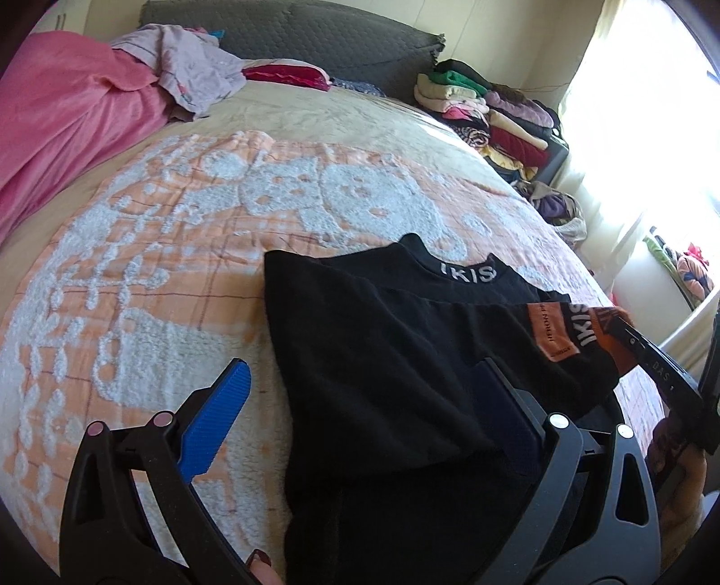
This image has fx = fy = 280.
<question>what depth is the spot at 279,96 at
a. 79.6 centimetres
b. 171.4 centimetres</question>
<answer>a.</answer>
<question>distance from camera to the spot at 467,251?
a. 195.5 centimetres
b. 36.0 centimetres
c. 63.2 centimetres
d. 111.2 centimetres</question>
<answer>b.</answer>
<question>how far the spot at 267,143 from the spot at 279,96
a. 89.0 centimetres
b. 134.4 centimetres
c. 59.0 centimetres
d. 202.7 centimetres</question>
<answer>c.</answer>
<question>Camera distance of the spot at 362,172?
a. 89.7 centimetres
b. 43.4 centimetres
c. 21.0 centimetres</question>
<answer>b.</answer>
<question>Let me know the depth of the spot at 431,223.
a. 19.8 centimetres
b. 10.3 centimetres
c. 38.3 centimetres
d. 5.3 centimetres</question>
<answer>c.</answer>
